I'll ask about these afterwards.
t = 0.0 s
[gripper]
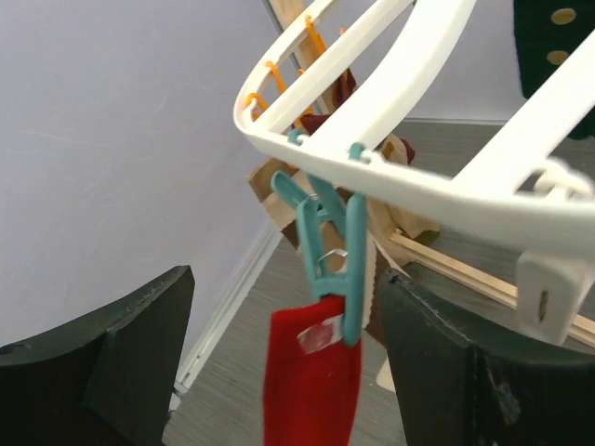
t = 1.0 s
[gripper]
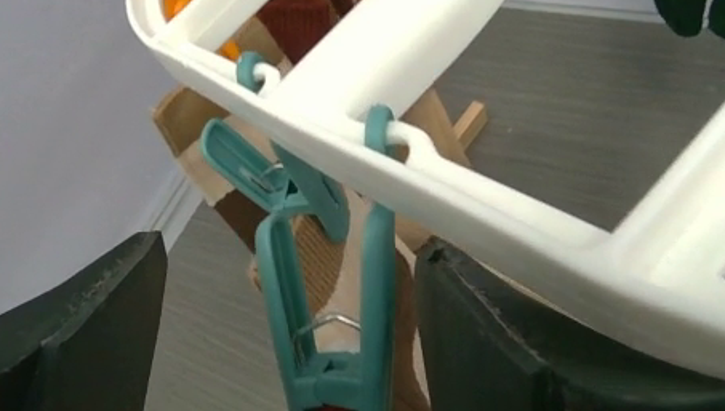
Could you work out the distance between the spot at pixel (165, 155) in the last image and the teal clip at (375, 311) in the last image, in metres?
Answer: 0.677 m
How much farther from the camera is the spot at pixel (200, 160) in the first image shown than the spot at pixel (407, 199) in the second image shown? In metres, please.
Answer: 0.569 m
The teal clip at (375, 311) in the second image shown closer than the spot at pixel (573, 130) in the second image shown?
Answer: yes
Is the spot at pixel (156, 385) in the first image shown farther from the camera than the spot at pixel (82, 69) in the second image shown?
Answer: no
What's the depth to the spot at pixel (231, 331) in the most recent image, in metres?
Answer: 0.620 m
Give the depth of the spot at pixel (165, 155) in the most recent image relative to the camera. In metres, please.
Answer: 0.762 m
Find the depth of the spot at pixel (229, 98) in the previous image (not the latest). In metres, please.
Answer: 0.700 m
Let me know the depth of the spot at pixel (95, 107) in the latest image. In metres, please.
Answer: 0.661 m
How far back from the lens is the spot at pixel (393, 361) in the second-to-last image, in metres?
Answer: 0.128 m
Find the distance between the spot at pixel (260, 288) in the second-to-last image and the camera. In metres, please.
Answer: 0.703 m
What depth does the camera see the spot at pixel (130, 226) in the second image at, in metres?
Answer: 0.744 m
